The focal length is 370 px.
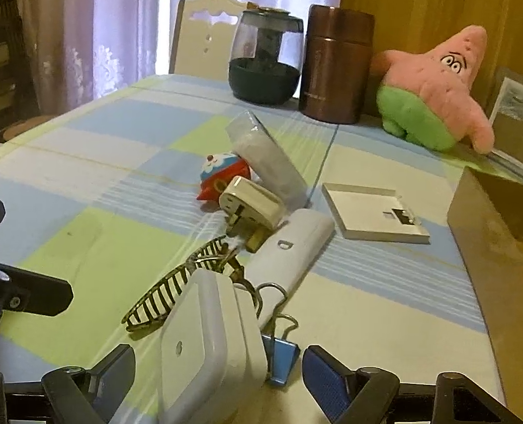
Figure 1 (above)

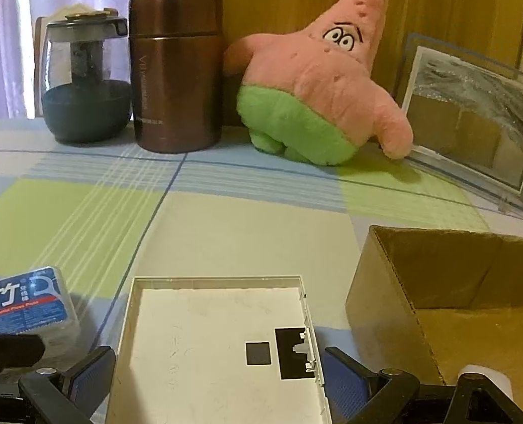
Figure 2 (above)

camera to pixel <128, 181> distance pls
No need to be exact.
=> around 355 millimeters
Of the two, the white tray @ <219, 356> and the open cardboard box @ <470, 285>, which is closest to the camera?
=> the white tray
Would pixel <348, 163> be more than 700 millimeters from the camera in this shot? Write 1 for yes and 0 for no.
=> 0
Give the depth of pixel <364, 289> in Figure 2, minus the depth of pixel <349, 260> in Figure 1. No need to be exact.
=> -88 millimeters
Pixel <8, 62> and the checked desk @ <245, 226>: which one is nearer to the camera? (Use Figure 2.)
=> the checked desk @ <245, 226>
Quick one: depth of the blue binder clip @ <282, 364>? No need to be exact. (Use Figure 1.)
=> around 182 millimeters
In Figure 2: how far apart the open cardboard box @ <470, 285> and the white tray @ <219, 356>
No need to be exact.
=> around 186 millimeters
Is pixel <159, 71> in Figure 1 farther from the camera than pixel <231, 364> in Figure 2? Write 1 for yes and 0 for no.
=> 1
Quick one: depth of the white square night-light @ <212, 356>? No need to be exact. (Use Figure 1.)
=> around 130 millimeters
